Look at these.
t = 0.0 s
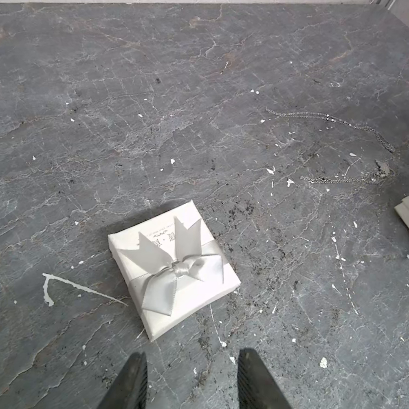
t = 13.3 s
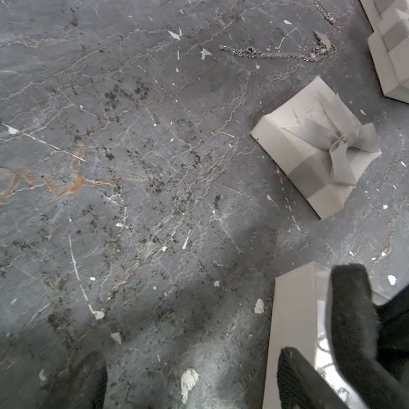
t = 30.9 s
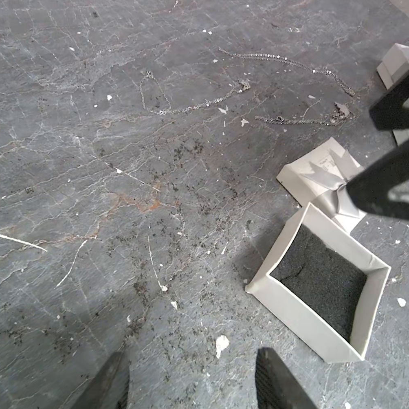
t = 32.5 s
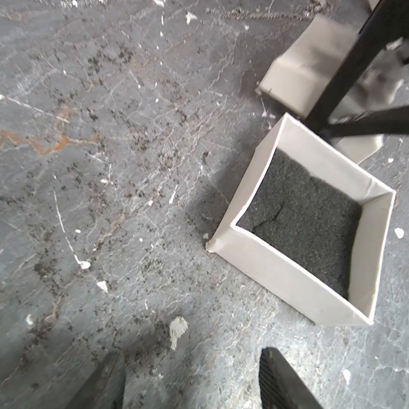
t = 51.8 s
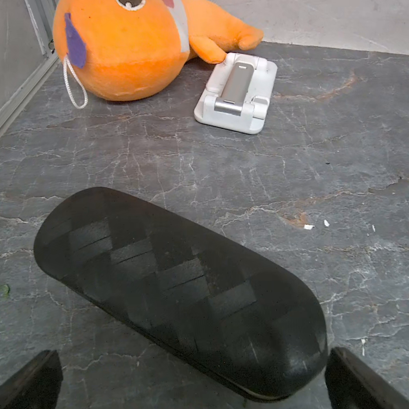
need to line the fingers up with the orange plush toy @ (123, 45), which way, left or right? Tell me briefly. Left, judging by the image.
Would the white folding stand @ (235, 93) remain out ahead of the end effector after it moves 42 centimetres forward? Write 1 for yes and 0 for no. 0
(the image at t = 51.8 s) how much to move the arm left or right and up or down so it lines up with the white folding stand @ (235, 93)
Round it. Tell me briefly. Adjust 4 centimetres right and 7 centimetres up.
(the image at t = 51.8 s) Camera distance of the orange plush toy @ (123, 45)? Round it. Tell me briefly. Approximately 20 centimetres.
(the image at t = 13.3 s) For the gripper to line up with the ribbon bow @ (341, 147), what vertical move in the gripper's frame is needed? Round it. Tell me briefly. Approximately 4 centimetres up.
